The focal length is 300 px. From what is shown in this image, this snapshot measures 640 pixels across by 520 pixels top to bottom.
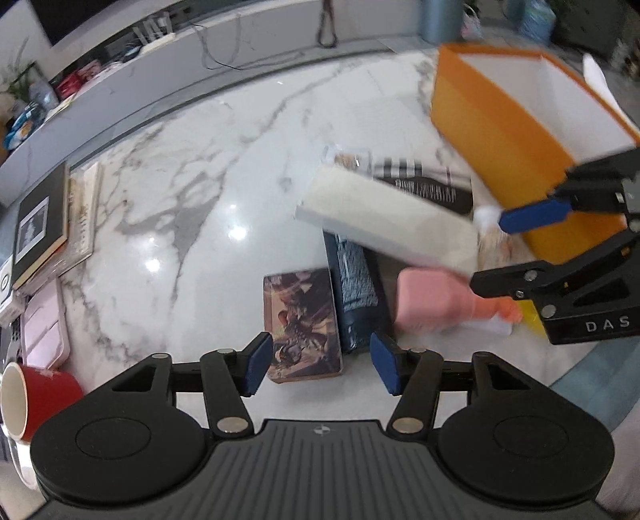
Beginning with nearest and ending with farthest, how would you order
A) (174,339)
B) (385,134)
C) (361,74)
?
(174,339) → (385,134) → (361,74)

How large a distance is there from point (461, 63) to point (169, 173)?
389 millimetres

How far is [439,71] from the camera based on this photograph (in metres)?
0.272

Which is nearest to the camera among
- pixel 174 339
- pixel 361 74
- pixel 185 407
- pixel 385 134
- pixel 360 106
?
pixel 185 407

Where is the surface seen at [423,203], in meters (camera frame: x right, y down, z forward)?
(0.087, -0.054, 0.240)

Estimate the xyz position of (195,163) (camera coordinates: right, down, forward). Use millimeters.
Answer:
(-171, -141, 366)

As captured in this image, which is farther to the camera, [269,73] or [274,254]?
[269,73]

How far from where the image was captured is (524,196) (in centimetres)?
23.7

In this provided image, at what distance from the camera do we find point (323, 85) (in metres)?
0.420

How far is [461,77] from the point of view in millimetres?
243

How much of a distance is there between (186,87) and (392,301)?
5.448 ft

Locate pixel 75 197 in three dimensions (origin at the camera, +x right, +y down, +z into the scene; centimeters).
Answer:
(-39.2, -11.1, 34.6)

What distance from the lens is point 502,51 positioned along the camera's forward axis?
0.263 m

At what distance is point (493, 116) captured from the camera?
23.0 cm

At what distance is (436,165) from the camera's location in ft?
1.037

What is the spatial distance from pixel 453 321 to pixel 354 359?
0.276ft

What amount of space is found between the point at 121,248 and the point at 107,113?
60.84 inches

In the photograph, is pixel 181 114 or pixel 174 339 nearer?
pixel 174 339

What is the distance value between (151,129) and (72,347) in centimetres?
39.2

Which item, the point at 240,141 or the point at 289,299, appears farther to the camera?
the point at 240,141

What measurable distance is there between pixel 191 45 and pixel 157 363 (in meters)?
1.656

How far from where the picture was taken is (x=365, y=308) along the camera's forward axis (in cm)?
22.1

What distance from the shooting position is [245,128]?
0.386 m
